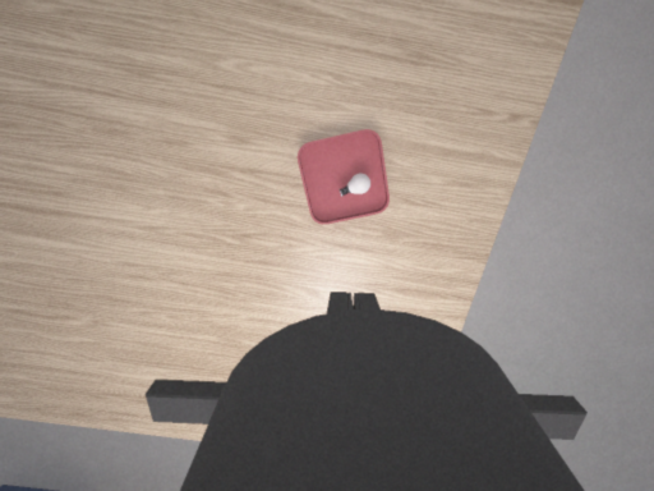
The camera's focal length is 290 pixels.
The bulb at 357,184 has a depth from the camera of thirty-four centimetres.
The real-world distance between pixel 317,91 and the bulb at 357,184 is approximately eleven centimetres.
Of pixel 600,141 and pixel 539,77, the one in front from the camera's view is pixel 539,77.
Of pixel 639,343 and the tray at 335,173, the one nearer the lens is the tray at 335,173.
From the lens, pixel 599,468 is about one hundred fifty-five centimetres away.
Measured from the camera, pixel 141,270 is forty-one centimetres away.
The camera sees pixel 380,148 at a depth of thirty-four centimetres.
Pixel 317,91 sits thirty-three centimetres from the camera.
